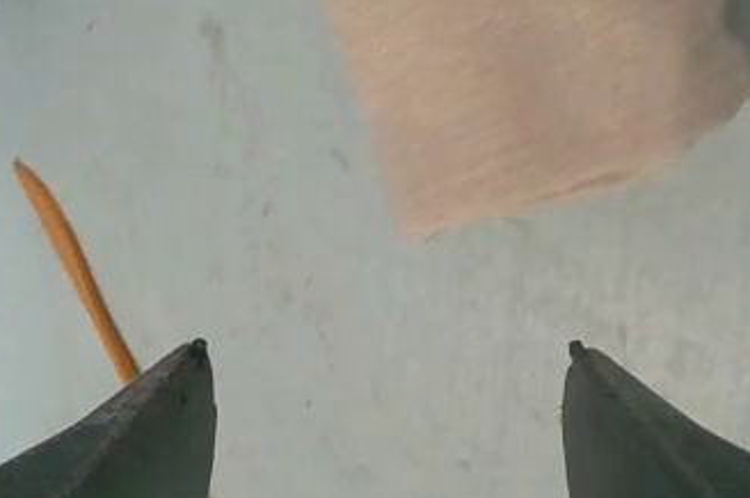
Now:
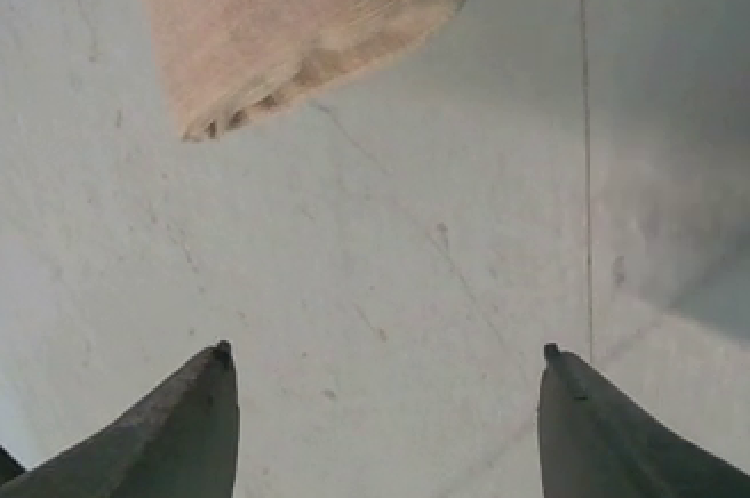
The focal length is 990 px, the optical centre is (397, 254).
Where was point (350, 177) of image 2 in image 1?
[531, 280]
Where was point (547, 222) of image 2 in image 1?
[732, 331]
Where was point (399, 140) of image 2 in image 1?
[591, 254]
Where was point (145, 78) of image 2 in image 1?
[310, 176]
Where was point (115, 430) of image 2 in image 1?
on the gripper
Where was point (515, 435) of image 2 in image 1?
out of view
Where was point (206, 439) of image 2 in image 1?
on the gripper
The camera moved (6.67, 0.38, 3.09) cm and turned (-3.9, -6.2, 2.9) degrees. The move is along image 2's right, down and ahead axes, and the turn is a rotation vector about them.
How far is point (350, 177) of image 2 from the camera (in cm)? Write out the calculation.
In image 1: (531, 280)
Lens distortion: small
Without the rotation = (531, 280) rotated by (3.9, 6.2, -2.9) degrees = (642, 203)
Disparity in x = 642 - 350 = 292 px
Pixels from centre = 642 - 397 = 245 px
Depth = (focal length · move right - pixels from centre · move ahead) / disparity = (990 · 6.67 - 245 · 3.09) / 292 = (6603.3 - 757.05) / 292 = 5846.25 / 292 = 20.0 cm
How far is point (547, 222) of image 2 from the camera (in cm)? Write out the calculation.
In image 1: (732, 331)
Lens distortion: small
Without the rotation = (732, 331) rotated by (3.9, 6.2, -2.9) degrees = (857, 245)
Disparity in x = 857 - 547 = 310 px
Pixels from centre = 857 - 397 = 460 px
Depth = (focal length · move right - pixels from centre · move ahead) / disparity = (990 · 6.67 - 460 · 3.09) / 310 = (6603.3 - 1421.4) / 310 = 5181.9 / 310 = 16.7 cm
